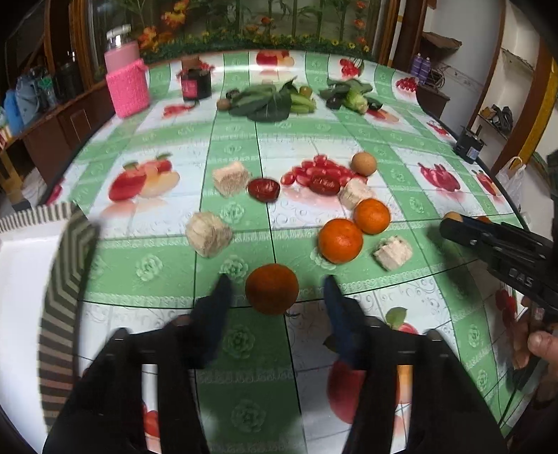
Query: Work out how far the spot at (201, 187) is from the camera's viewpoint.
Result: About 0.197m
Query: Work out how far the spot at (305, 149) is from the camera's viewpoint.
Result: About 0.247m
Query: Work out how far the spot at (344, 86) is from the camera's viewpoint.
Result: About 0.335m
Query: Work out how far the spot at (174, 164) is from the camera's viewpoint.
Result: About 0.217m
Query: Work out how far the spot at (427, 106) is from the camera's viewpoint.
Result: About 1.136m
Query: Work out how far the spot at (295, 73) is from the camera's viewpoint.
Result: About 0.431m
